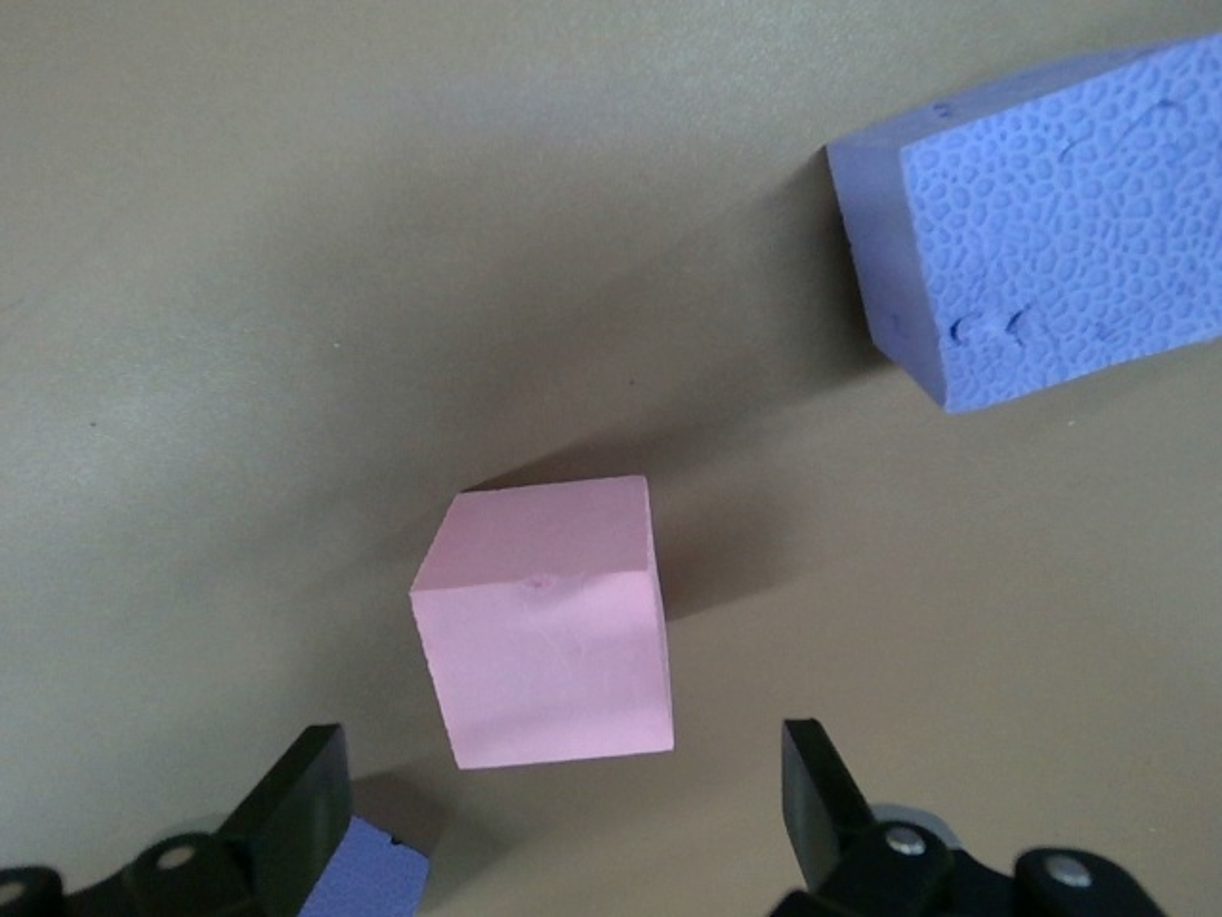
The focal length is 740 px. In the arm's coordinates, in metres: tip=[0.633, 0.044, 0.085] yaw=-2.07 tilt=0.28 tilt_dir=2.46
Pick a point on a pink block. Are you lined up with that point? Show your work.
Pink block: at (537, 600)
Going straight down, the gripper lands at: (577, 653)
Gap right in the picture ≈ -0.010 m
Gap up in the picture ≈ 0.016 m
Picture right, in the arm's axes = (cos(yaw), sin(yaw)) = (cos(-2.07), sin(-2.07)) = (-0.479, -0.878)
Picture up, in the arm's axes = (-sin(yaw), cos(yaw)) = (0.878, -0.479)
Move = gap right × picture right + gap up × picture up = -0.010 × (-0.479, -0.878) + 0.016 × (0.878, -0.479) = (0.019, 0.001) m
Target = tip + move = (0.633, 0.044) + (0.019, 0.001) = (0.652, 0.045) m
Distance to move = √(0.019² + 0.001²) = 0.019 m
Lined up (within 0.02 m)? 0.019 < 0.02, so yes
